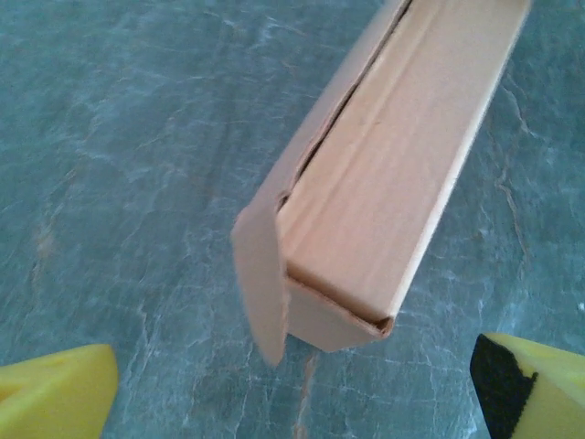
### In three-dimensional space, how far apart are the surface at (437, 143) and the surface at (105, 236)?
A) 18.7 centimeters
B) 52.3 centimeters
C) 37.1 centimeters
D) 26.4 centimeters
A)

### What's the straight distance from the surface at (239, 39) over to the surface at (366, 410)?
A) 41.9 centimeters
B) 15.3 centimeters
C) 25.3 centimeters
C)

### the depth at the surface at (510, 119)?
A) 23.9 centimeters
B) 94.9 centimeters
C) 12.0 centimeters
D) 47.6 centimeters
A)

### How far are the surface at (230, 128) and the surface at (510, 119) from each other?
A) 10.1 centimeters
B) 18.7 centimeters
B)

